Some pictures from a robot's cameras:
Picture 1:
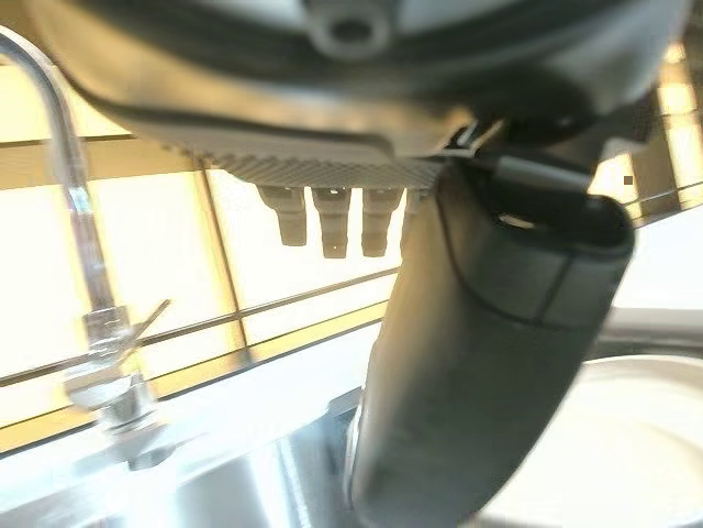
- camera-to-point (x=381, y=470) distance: 9.1 centimetres
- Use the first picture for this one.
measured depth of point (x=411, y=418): 7.7 centimetres
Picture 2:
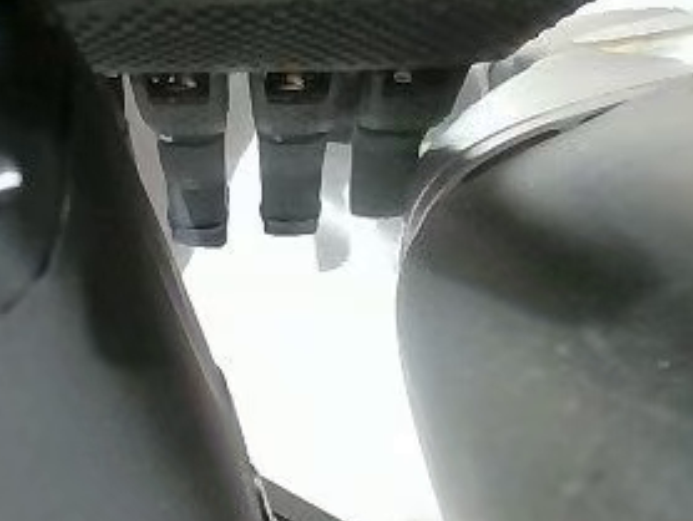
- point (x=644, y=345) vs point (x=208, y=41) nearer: Point (x=208, y=41)
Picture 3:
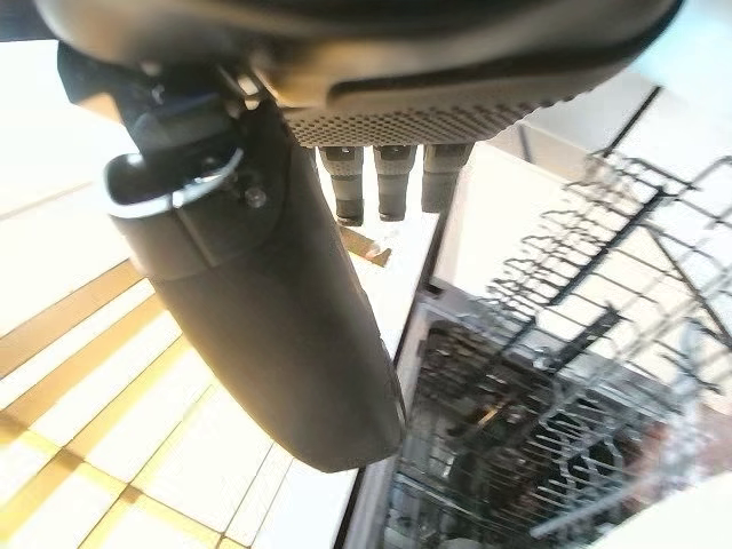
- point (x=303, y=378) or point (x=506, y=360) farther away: Point (x=506, y=360)
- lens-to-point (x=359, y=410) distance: 7.9 centimetres
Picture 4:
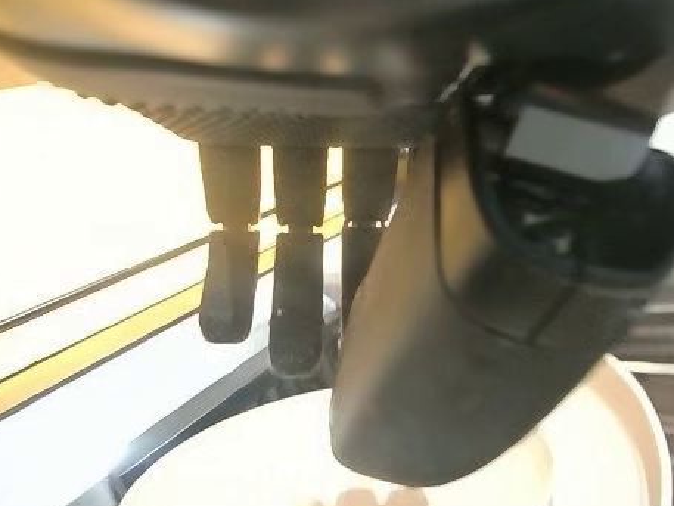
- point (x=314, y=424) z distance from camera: 26.1 centimetres
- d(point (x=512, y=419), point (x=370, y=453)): 3.1 centimetres
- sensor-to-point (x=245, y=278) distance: 13.6 centimetres
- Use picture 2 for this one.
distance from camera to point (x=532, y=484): 9.4 centimetres
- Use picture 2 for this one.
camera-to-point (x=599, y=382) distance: 9.7 centimetres
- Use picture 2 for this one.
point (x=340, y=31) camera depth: 7.0 centimetres
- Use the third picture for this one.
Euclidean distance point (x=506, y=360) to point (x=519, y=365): 2.2 centimetres
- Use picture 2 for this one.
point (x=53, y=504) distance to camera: 5.6 centimetres
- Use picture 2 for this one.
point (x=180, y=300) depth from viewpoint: 6.3 centimetres
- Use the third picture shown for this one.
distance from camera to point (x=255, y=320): 6.1 centimetres
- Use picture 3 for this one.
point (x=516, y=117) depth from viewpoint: 6.9 centimetres
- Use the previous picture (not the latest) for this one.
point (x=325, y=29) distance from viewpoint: 4.4 centimetres
